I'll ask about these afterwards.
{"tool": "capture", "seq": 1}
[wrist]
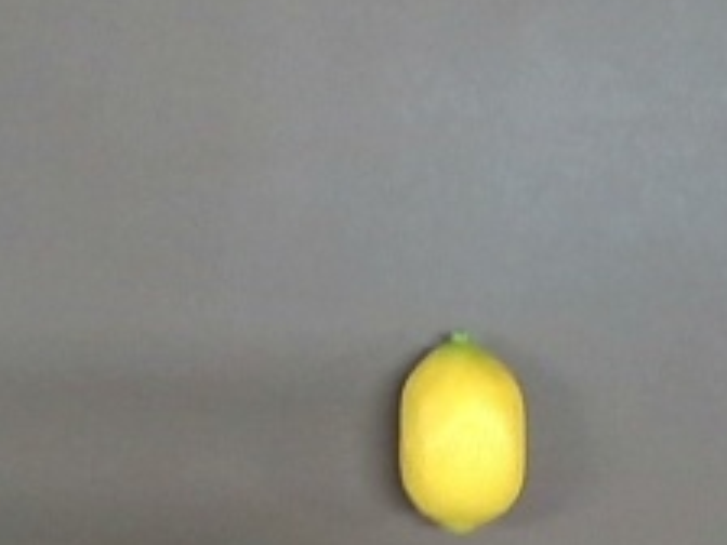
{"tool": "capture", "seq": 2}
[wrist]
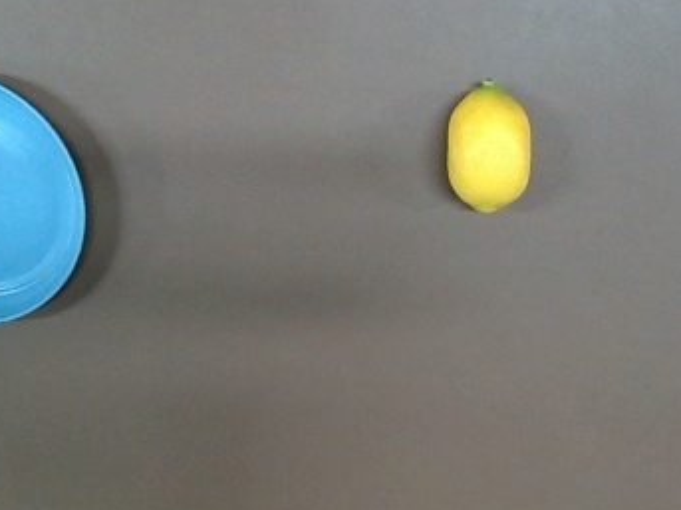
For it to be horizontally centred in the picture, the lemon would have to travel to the left.
